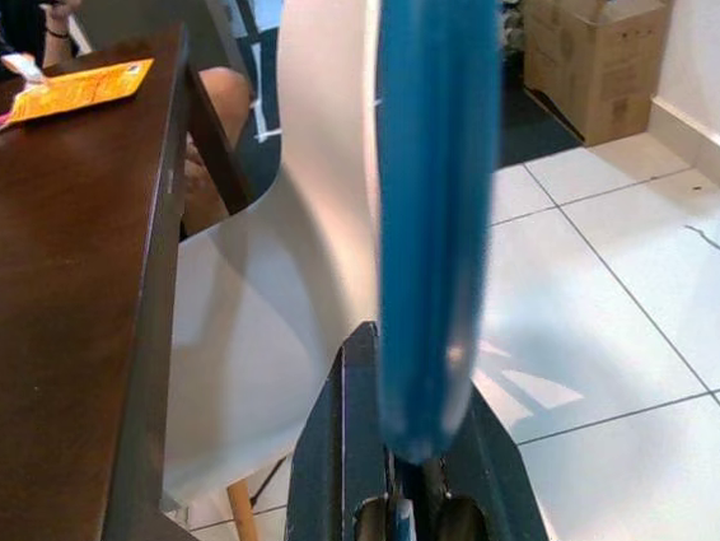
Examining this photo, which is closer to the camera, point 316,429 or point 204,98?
point 316,429

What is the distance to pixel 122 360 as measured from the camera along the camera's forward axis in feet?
0.833

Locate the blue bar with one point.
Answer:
(430,213)

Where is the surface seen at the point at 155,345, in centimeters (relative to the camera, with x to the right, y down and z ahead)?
(-11.4, 4.2, 28.6)

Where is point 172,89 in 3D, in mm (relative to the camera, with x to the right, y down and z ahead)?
(-197, -190, 534)

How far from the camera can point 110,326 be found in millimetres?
275

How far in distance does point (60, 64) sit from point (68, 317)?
0.564m

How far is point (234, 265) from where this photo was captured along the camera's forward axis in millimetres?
713

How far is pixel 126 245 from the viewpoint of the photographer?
331 millimetres

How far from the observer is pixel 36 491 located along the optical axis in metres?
0.209

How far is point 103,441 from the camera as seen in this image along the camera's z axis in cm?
22.1

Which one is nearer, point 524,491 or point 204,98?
point 524,491

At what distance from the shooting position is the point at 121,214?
362 millimetres

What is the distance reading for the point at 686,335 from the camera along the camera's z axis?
958 mm

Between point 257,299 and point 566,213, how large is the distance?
88.3 centimetres

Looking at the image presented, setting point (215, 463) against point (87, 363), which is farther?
point (215, 463)

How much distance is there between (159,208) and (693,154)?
52.03 inches

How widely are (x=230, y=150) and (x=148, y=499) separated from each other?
0.650 meters
